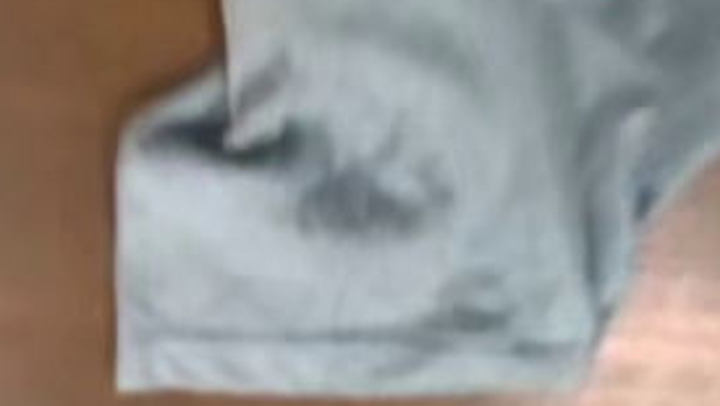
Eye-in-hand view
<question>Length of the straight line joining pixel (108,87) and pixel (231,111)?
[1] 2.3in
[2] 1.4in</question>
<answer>2</answer>
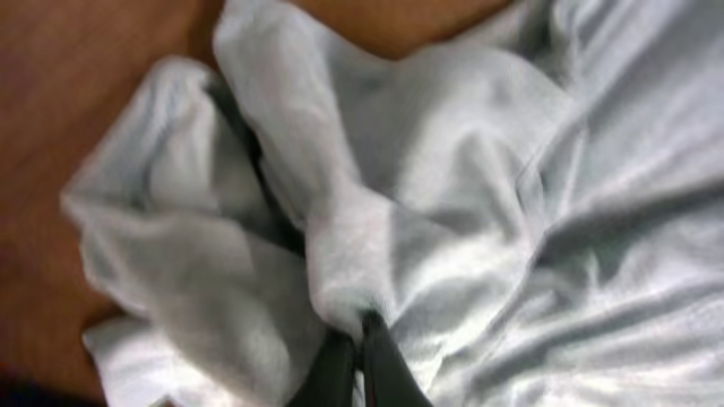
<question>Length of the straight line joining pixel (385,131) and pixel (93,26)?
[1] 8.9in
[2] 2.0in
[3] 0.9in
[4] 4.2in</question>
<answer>4</answer>
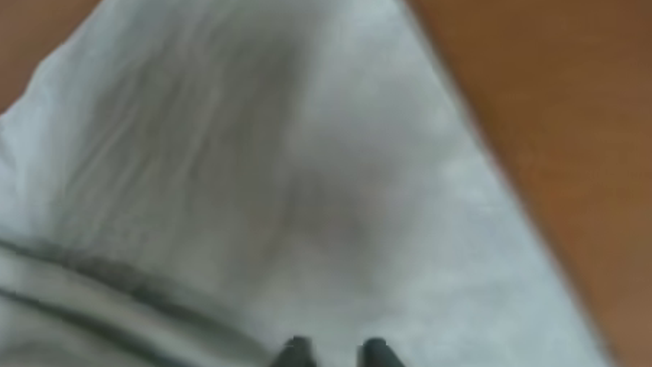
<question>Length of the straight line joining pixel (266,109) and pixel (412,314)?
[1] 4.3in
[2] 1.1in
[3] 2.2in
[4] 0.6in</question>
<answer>1</answer>
